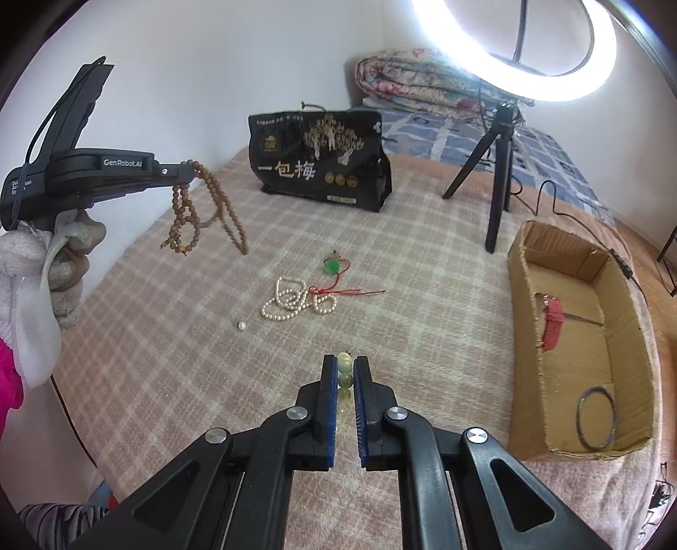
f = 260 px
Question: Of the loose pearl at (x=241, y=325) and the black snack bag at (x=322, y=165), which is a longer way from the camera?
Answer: The black snack bag.

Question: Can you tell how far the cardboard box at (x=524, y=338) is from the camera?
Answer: Around 18.6 cm.

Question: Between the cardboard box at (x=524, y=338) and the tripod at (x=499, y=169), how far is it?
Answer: 21.8 cm or so.

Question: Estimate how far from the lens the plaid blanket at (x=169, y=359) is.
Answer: Estimated at 24.2 cm.

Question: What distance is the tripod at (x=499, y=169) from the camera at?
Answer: About 26.2 cm.

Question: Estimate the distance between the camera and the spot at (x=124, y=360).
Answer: Estimated at 24.1 cm.

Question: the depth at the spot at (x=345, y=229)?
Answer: 34.8 cm or so.

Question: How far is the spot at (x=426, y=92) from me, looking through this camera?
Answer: Roughly 77.9 cm from the viewpoint.

